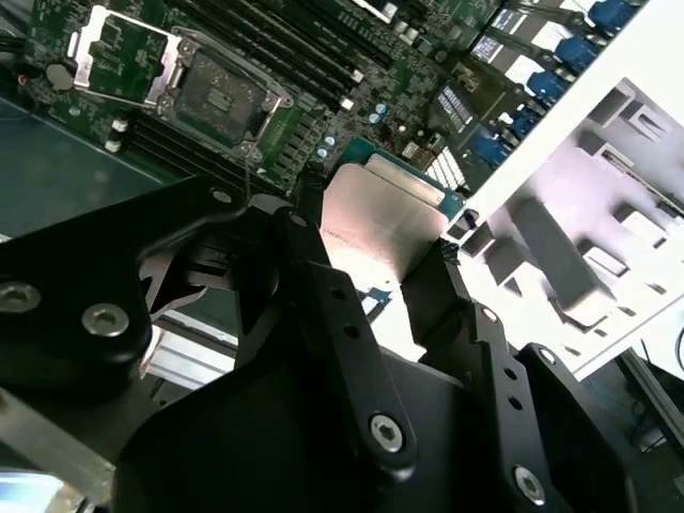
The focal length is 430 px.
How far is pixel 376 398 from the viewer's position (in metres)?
0.067

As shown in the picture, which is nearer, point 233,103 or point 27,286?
point 27,286

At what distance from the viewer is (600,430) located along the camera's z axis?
89 millimetres

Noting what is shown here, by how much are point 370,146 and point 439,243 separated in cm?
4.0

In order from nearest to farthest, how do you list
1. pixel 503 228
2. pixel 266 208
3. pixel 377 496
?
pixel 377 496 < pixel 266 208 < pixel 503 228

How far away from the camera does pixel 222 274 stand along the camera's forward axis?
0.107m

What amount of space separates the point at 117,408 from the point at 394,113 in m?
0.323

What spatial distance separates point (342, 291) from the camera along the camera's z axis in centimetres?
8.8

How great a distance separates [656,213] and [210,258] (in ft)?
1.494

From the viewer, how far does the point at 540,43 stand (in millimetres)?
317

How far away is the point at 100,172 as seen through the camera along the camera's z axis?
0.363 m

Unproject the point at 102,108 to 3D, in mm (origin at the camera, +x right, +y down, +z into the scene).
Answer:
(-196, -121, 346)

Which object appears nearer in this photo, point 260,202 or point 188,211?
point 188,211

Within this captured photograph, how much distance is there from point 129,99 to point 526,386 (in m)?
0.355

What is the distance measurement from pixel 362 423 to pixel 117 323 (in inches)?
1.58

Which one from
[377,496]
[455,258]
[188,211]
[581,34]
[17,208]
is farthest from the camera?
[17,208]

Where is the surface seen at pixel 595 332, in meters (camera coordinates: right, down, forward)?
(0.309, 0.095, 0.508)

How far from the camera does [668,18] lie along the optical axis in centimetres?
17.3

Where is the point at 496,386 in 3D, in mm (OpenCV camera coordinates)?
(32, 27, 85)

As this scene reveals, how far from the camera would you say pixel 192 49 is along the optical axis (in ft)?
1.037

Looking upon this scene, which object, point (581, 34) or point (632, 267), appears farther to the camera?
point (632, 267)

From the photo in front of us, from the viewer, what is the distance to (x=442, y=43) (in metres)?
0.314

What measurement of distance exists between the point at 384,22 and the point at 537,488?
31.8cm
